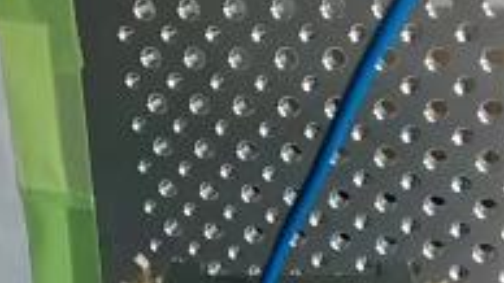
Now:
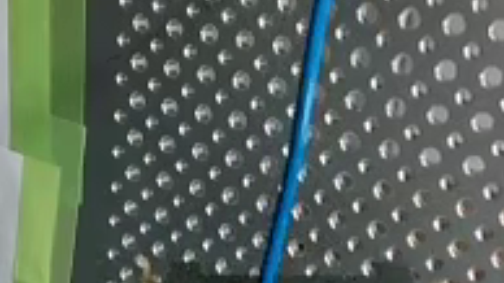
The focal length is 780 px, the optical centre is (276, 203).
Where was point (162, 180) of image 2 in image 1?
[185, 12]
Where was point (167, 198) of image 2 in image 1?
[196, 35]
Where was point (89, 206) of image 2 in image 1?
[96, 70]
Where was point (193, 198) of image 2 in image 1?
[231, 26]
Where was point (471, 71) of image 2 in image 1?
out of view
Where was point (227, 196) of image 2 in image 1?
[276, 12]
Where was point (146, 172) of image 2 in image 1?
[162, 6]
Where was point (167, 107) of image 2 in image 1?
out of view
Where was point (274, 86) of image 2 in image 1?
out of view
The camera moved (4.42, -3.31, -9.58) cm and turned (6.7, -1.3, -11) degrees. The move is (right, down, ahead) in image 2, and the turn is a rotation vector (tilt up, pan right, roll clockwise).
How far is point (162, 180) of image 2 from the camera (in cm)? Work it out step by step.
Same point in image 1: (185, 12)
Lens distortion: small
Without the rotation = (185, 12) rotated by (-6.7, 1.3, 11) degrees = (233, 94)
Disparity in y = 94 − 180 = -86 px
Pixels from centre = 94 − 203 = -109 px
Depth = (focal length × move down − pixels from centre × move ahead) ÷ disparity = (780 × (-3.31) − (-109) × (-9.58)) ÷ (-86) = (-2581.8 − 1044.22) ÷ (-86) = -3626.02 ÷ (-86) = 42.2 cm
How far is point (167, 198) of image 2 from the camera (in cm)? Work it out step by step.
Same point in image 1: (196, 35)
Lens distortion: small
Without the rotation = (196, 35) rotated by (-6.7, 1.3, 11) degrees = (239, 118)
Disparity in y = 118 − 198 = -80 px
Pixels from centre = 118 − 203 = -85 px
Depth = (focal length × move down − pixels from centre × move ahead) ÷ disparity = (780 × (-3.31) − (-85) × (-9.58)) ÷ (-80) = (-2581.8 − 814.3) ÷ (-80) = -3396.1 ÷ (-80) = 42.5 cm
